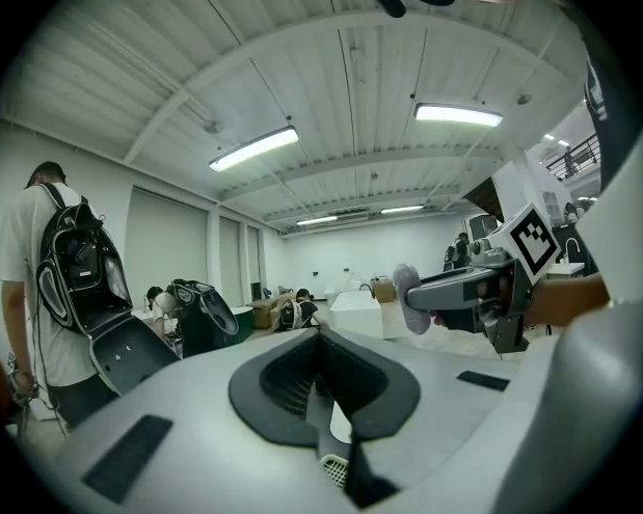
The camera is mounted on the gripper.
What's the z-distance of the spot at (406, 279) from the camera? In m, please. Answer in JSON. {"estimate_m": 0.18}
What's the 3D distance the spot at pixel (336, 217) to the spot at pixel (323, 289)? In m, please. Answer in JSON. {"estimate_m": 2.33}
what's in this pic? A fisheye view of a white-walled indoor workspace with several people, some wearing bulky black backpacks, boxes toward the back, and a grey gripper with a square marker on the right.
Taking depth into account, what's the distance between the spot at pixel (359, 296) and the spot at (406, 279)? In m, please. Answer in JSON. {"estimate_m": 3.10}
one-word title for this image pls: Workspace
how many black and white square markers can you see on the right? There is one black and white square marker.
